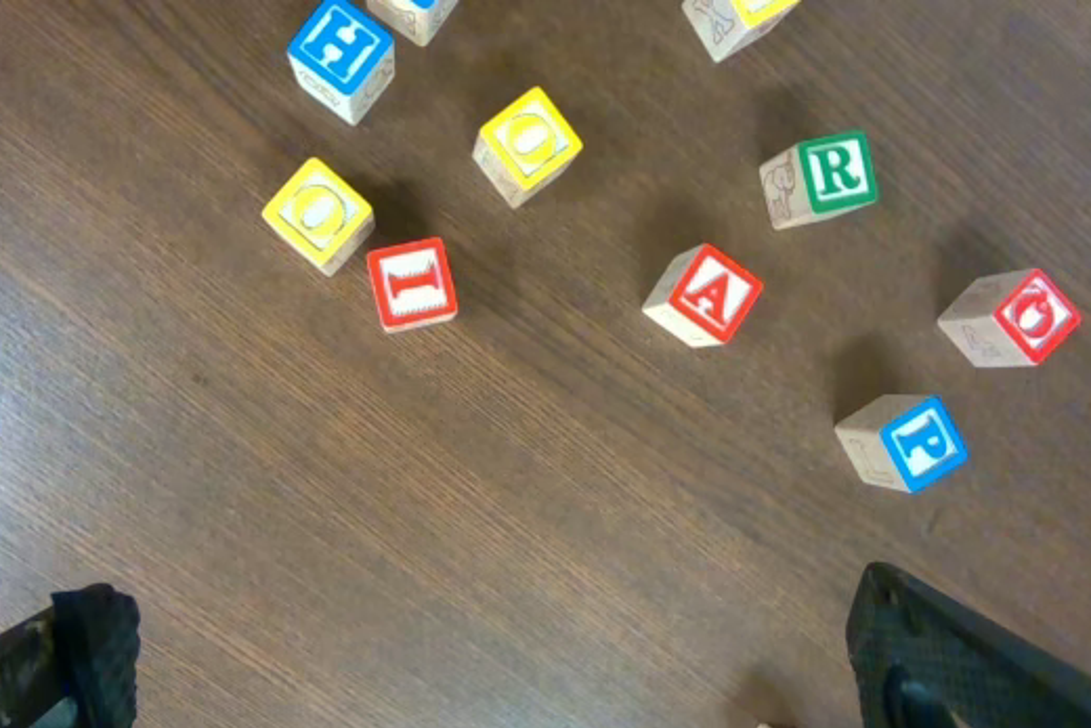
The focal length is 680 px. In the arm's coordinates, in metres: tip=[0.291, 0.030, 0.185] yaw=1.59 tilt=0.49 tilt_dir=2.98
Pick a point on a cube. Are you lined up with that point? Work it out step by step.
Cube: at (1010, 317)
Spot straight below the gripper: (428, 471)
Offset right in the image ≈ 0.241 m
Offset up in the image ≈ 0.066 m
Image right, in the arm's axes = (cos(yaw), sin(yaw)) = (cos(1.59), sin(1.59)) = (-0.019, 1.000)
Image up, in the arm's axes = (-sin(yaw), cos(yaw)) = (-1.000, -0.019)
Move = offset right × image right + offset up × image up = 0.241 × (-0.019, 1.000) + 0.066 × (-1.000, -0.019) = (-0.071, 0.240) m
Target = tip + move = (0.291, 0.030) + (-0.071, 0.240) = (0.220, 0.270) m
Distance to move = √((-0.071)² + 0.240²) = 0.250 m
Lined up (within 0.02 m)? 0.250 ≥ 0.02, so no
